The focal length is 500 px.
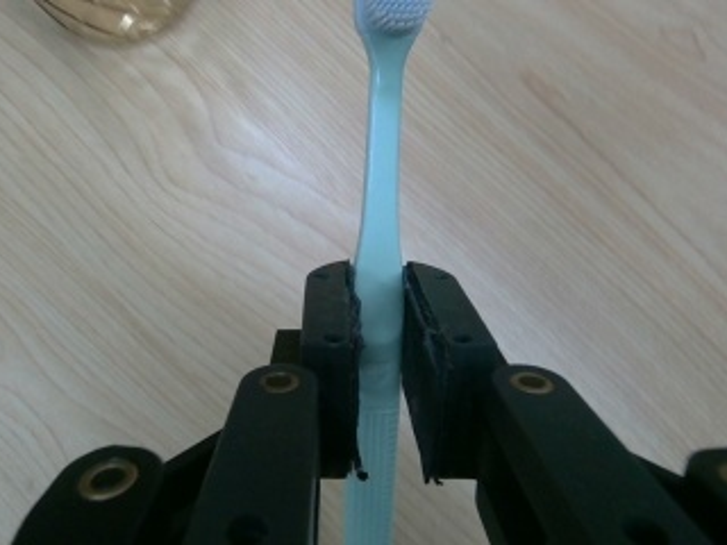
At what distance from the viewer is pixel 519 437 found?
63 millimetres

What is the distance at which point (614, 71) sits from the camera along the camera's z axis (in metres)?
0.211

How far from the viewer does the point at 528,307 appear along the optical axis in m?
0.192

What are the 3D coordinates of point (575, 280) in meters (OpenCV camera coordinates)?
(0.082, 0.003, 0.195)

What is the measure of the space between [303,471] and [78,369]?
161 millimetres

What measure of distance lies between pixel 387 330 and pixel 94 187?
15.3 centimetres

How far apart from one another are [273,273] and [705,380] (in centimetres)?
16.7

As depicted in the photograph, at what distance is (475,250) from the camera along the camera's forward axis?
195 mm

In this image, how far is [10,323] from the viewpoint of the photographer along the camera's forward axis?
18.1cm

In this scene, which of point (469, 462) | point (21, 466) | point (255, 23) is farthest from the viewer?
point (255, 23)

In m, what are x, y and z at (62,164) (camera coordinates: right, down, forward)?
(-0.122, -0.044, 0.193)

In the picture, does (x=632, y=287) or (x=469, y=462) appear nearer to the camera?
(x=469, y=462)

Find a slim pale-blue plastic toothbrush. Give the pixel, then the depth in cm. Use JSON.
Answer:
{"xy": [380, 194], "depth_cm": 9.7}

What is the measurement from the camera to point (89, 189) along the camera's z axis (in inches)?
7.54

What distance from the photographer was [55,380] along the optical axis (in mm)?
178

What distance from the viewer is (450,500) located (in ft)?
0.584

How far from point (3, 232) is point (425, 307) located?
0.602ft

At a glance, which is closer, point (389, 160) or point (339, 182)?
point (389, 160)
